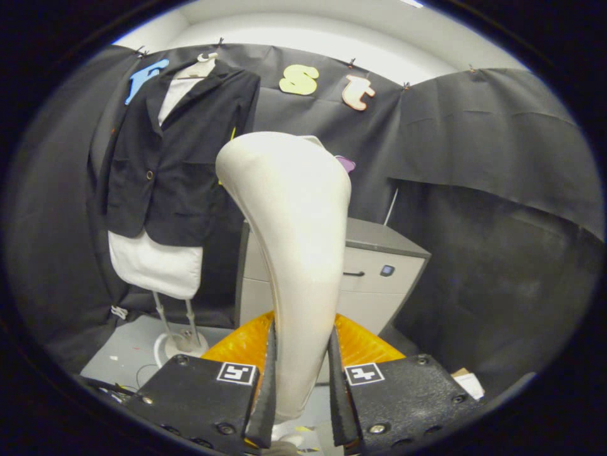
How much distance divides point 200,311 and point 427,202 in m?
1.360

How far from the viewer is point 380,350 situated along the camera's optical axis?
0.269ft

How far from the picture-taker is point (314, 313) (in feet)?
0.347

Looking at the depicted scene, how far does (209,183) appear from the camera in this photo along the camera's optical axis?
450 millimetres

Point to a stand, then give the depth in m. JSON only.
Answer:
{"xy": [177, 336], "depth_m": 0.732}

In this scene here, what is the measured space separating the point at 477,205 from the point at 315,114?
852mm

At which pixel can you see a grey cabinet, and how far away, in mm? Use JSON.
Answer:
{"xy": [376, 273], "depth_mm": 537}

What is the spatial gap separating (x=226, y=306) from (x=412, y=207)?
1165 millimetres

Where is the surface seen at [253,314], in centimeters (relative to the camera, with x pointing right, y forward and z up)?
(-14.2, 52.7, -27.8)

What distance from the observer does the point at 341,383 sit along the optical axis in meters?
0.058

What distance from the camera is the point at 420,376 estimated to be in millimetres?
50

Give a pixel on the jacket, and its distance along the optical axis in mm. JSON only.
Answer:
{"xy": [175, 165], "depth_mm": 413}

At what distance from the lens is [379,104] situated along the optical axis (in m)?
0.925

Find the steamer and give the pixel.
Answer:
(291, 253)

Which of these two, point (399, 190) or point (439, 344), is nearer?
point (439, 344)

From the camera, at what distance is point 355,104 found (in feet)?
2.925

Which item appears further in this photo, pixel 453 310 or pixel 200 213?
pixel 453 310

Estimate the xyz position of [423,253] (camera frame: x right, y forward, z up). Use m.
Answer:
(0.355, 0.538, -0.082)

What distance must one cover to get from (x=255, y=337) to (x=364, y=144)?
1138 mm

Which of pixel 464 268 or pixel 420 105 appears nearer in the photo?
pixel 464 268

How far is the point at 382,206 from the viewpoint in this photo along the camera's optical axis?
42.65 inches
